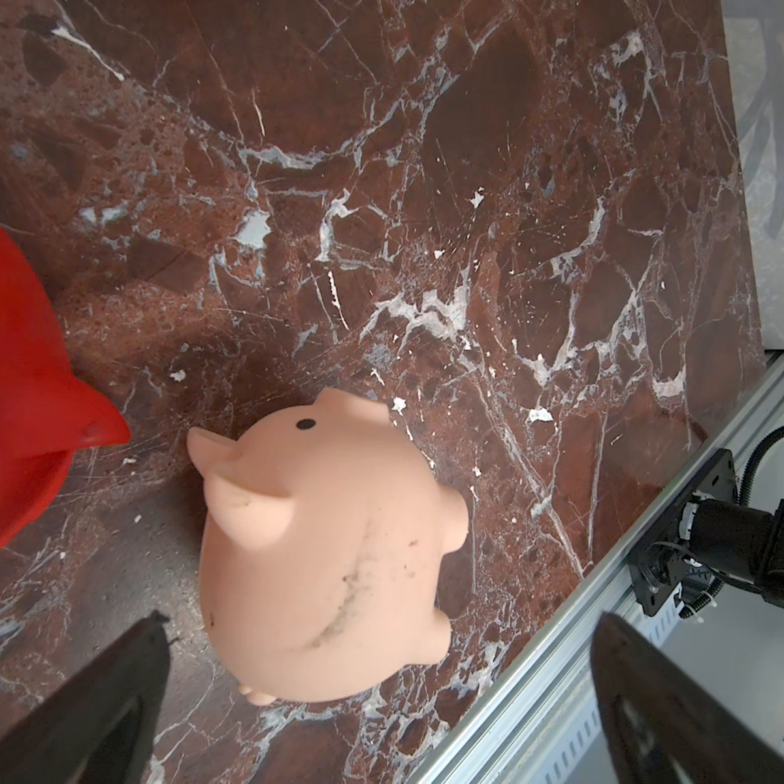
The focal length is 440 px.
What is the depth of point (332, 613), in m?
0.149
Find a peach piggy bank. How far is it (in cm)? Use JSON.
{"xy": [334, 524], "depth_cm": 15.0}
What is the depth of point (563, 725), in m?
0.371
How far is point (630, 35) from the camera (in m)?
0.379
